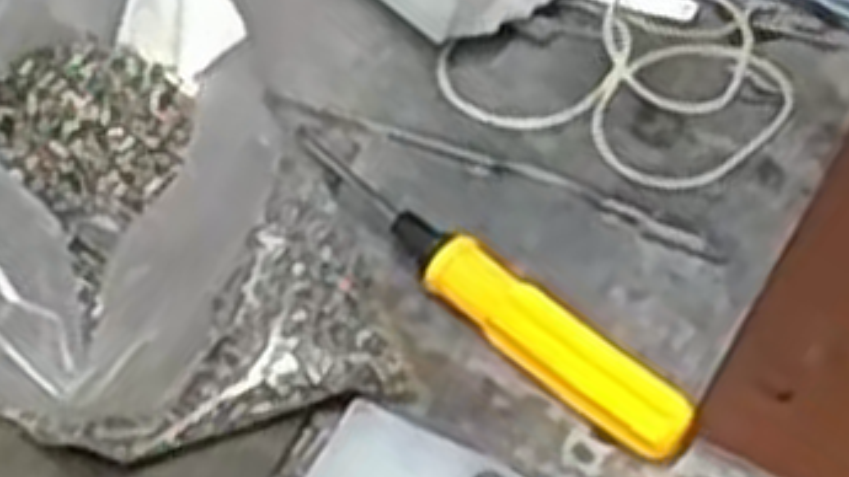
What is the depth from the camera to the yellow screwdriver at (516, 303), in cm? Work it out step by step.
Edge pixels: (298, 140), (694, 432)
Real span across the line of sight ≈ 11.3 cm
Span in pixels = √((694 - 298)² + (432 - 140)²) = 492 px
Focal length ≈ 1950 px
Depth = focal length · real span / span in pixels = 1950 · 11.3 / 492 = 44.8 cm
